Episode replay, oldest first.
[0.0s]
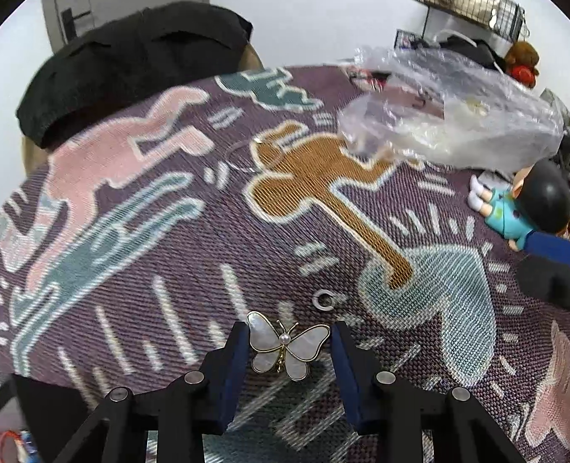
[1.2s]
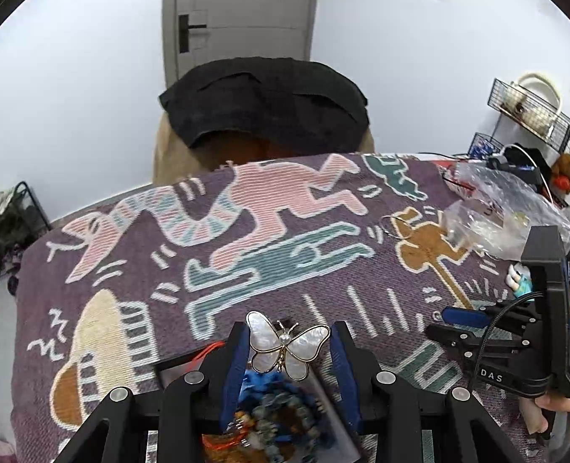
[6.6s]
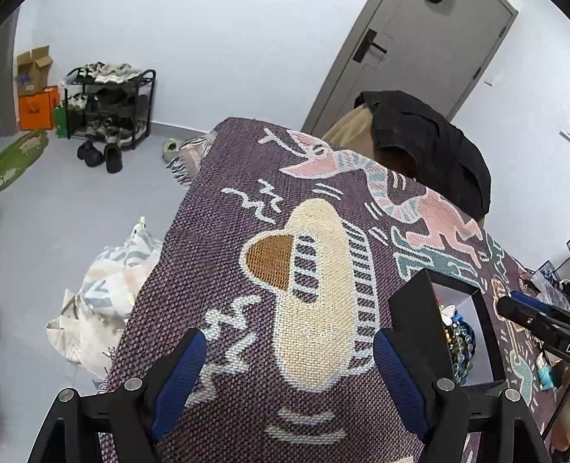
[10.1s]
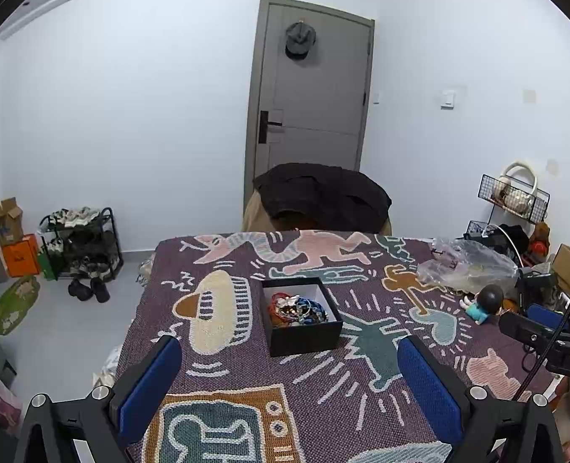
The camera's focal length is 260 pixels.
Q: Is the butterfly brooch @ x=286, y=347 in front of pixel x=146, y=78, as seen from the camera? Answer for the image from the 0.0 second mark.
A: Yes
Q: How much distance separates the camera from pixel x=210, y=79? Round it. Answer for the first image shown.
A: 28 cm
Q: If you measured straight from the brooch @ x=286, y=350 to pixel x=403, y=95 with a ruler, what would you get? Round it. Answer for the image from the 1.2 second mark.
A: 117 cm
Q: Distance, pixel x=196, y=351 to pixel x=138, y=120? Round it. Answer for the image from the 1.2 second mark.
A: 152 cm
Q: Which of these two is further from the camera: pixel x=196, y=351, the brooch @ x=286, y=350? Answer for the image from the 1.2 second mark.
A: Pixel x=196, y=351
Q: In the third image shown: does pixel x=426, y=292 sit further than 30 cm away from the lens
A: No
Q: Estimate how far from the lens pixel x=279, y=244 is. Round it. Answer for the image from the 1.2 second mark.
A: 31 cm
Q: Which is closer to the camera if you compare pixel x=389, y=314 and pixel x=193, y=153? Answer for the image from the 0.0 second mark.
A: Pixel x=389, y=314
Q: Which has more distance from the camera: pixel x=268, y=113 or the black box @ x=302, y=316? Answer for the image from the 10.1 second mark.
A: Pixel x=268, y=113
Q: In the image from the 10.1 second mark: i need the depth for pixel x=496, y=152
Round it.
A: 79 cm
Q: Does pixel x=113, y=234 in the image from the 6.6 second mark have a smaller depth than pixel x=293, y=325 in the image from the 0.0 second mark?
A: No
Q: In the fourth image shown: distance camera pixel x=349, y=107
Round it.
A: 177 cm
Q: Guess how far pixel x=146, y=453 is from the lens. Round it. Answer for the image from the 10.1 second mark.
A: 17 cm
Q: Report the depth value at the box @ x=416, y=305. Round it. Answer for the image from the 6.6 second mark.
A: 21 cm
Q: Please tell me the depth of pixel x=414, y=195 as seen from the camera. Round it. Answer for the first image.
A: 20 cm
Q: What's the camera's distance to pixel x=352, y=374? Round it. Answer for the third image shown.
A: 18 cm
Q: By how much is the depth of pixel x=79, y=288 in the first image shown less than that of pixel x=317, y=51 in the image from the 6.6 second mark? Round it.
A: 109 cm
